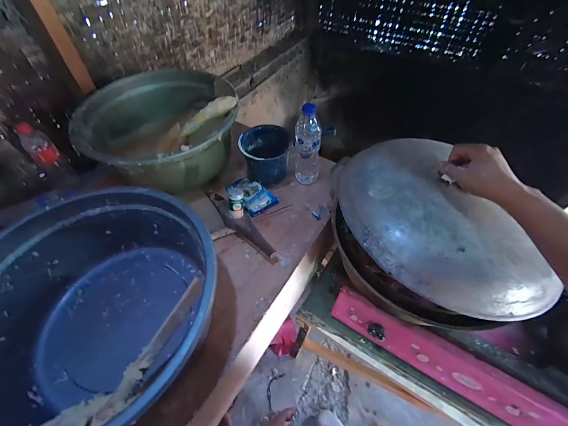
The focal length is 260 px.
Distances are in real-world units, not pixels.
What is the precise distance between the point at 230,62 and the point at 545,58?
1.562 m

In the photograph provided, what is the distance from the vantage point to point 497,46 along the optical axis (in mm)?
1338

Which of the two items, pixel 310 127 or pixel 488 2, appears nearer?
pixel 310 127

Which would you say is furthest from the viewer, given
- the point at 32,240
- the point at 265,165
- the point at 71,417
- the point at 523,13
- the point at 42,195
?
the point at 523,13

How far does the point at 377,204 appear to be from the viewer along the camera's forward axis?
0.488m

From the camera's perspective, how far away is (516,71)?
1.368 metres

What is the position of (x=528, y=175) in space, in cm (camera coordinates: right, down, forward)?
(139.1, -21.1, 148.2)

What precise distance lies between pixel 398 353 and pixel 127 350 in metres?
0.685

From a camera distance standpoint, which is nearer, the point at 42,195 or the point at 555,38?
the point at 42,195

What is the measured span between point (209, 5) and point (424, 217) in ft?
3.849

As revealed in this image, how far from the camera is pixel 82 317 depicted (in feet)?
1.798

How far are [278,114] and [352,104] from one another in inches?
21.11

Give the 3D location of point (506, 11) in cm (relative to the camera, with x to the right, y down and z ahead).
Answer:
(104.6, -95.2, 122.5)

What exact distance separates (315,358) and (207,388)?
0.983m

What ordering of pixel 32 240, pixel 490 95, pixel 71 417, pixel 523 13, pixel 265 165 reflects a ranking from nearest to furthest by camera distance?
pixel 71 417
pixel 32 240
pixel 265 165
pixel 523 13
pixel 490 95

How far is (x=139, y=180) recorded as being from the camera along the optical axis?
0.748m

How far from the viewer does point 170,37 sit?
3.229 ft

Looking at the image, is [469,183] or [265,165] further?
[265,165]

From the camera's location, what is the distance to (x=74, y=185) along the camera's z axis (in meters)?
0.864

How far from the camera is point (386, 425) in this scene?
45.56 inches

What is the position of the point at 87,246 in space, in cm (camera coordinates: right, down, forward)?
(-44.4, 7.5, 58.7)

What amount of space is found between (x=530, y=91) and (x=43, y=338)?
2.159 m

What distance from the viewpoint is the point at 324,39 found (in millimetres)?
1656
